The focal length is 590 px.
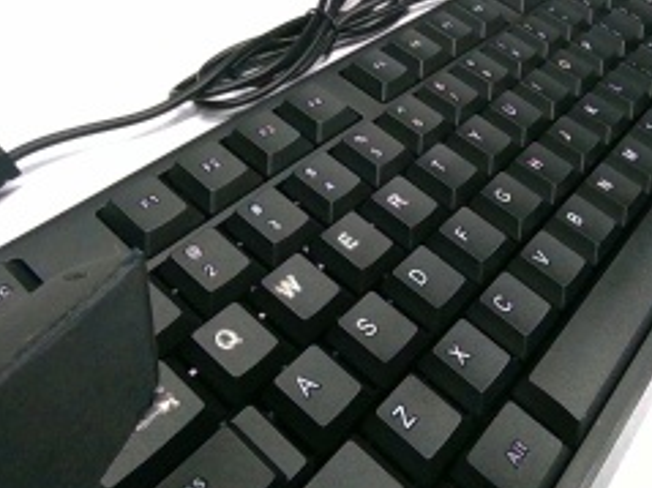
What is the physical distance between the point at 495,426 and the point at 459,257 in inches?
1.72

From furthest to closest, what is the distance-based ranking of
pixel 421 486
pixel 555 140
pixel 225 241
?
pixel 555 140 → pixel 225 241 → pixel 421 486

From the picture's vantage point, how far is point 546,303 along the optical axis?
13.9 centimetres

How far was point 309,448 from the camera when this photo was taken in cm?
11.8

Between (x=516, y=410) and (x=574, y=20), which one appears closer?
(x=516, y=410)

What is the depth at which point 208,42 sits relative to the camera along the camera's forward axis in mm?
224

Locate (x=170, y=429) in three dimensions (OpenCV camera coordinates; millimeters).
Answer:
(-29, 35, 115)

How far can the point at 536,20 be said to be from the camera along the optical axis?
0.704ft

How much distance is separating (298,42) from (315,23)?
0.02 metres

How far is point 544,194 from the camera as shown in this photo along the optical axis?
16.4cm

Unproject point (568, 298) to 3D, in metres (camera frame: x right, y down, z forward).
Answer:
(0.061, 0.014, 0.144)

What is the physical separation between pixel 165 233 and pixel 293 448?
0.06 meters

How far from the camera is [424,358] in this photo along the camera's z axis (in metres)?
0.13

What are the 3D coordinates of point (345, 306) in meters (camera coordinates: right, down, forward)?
(0.005, 0.014, 0.138)

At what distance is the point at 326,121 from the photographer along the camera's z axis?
16.9 centimetres

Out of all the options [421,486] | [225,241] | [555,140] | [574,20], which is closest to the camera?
[421,486]

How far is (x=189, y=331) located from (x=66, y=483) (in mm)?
60

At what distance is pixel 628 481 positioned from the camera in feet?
0.43

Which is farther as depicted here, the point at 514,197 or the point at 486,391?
the point at 514,197

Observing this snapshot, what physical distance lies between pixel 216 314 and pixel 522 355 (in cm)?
7.0

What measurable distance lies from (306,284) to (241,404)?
0.03m

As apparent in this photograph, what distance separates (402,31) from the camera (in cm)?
20.6
